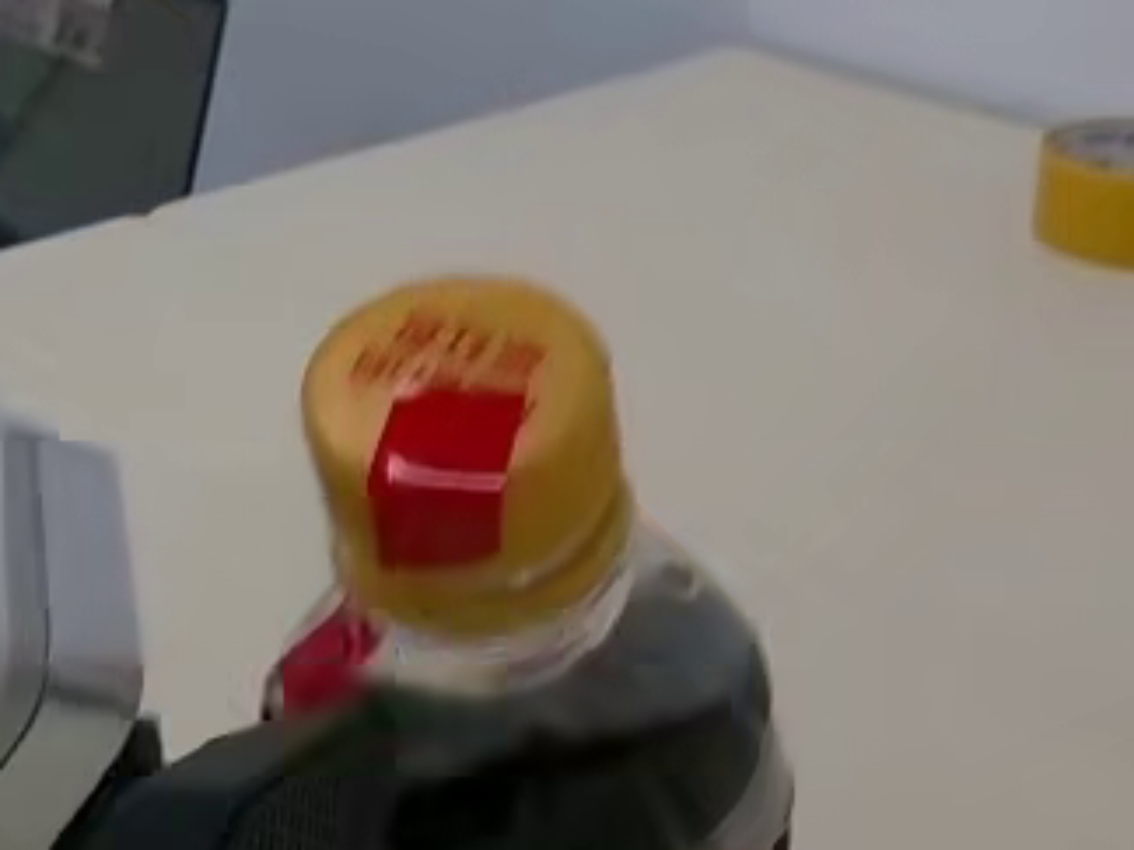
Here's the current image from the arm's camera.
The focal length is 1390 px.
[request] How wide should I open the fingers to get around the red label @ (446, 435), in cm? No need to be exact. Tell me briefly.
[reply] Somewhere near 1 cm.
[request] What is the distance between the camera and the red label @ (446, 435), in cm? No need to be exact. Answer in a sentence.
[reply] It's about 12 cm away.
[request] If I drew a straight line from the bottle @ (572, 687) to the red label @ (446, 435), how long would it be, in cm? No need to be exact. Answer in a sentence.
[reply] I get 4 cm.
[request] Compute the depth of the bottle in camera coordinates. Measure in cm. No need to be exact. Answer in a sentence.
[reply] Its depth is about 15 cm.
